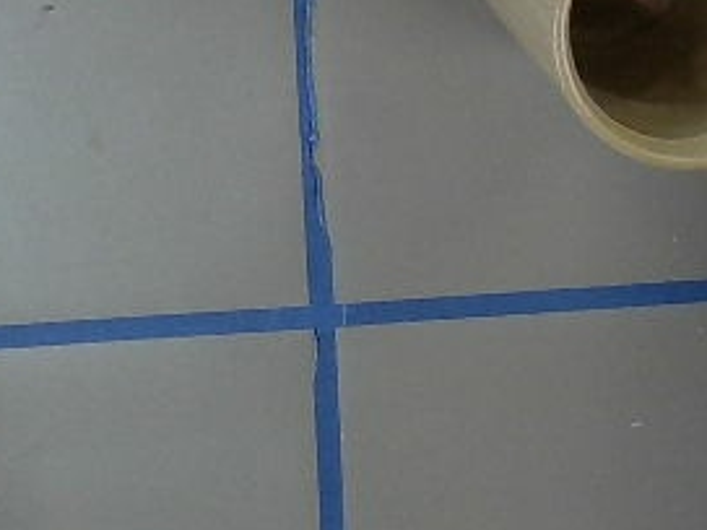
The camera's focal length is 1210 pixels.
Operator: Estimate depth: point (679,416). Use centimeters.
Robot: 50.9 cm or so.
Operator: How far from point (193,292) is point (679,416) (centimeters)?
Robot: My estimate is 20.6 cm.
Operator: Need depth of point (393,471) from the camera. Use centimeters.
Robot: It's about 51.1 cm away.
